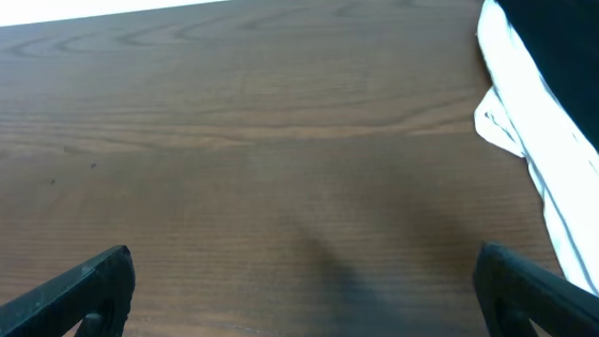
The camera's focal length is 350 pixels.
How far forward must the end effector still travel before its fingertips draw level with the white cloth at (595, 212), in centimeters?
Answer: 11.4 cm
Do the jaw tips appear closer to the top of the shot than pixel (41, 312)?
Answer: yes
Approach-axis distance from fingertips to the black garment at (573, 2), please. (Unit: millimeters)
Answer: 316 mm
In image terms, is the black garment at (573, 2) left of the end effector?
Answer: no
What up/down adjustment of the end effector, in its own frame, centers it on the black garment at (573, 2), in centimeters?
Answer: up: 5.9 cm
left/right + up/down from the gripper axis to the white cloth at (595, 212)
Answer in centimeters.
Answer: right: 19.0 cm, then down: 6.0 cm
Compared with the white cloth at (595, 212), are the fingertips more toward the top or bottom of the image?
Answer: bottom
